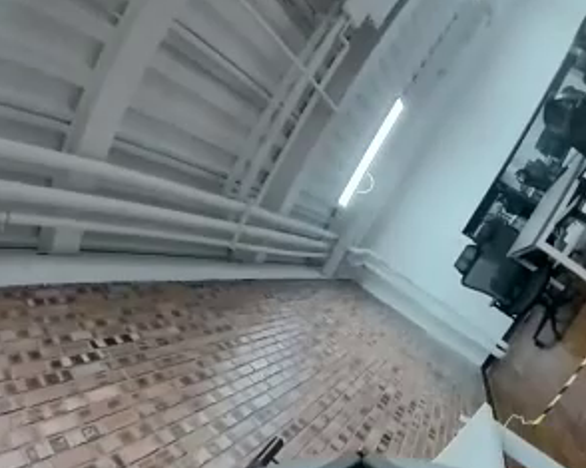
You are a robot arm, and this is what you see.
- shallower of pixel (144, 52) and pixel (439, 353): pixel (144, 52)
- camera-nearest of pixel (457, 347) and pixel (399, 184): pixel (457, 347)
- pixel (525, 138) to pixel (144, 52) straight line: 4.04 m
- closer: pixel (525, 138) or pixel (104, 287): pixel (104, 287)
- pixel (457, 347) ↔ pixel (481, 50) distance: 4.16 m
